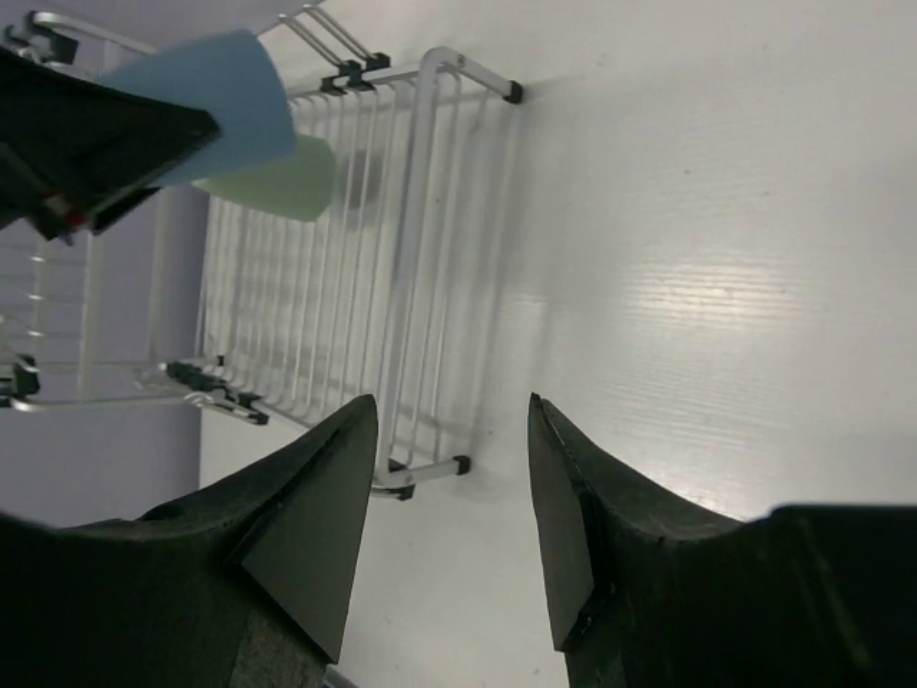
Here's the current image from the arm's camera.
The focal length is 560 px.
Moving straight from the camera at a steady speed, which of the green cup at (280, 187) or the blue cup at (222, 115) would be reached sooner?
the blue cup
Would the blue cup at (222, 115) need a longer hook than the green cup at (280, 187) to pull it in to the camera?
no
